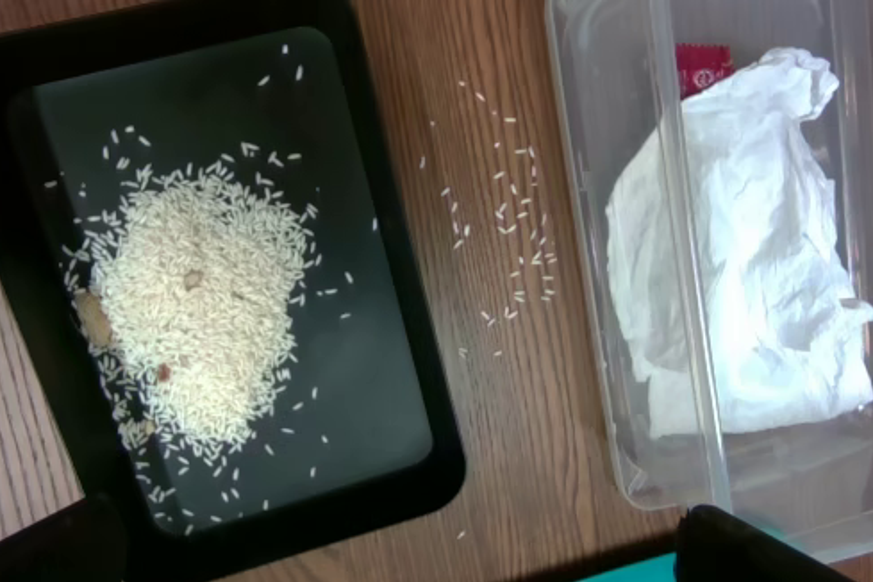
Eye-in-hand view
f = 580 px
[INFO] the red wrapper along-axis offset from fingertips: 0.245 meters
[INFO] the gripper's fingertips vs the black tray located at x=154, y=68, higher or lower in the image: lower
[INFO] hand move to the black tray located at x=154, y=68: left 0.125 meters, up 0.060 meters and forward 0.244 meters
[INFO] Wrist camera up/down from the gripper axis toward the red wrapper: up
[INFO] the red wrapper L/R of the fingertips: right
